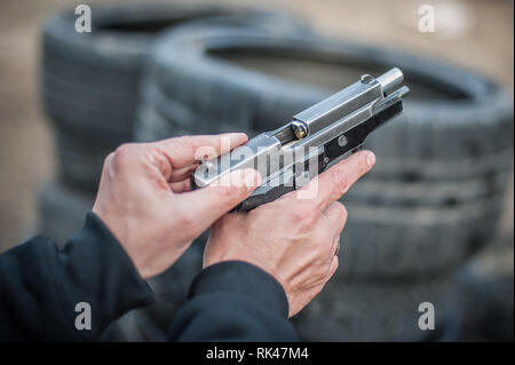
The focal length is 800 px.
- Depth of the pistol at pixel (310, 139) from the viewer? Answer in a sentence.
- The pistol at pixel (310, 139) appears at a camera distance of 66.3 cm.
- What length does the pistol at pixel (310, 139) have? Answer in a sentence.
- At full length, the pistol at pixel (310, 139) measures close to 19.5 cm.
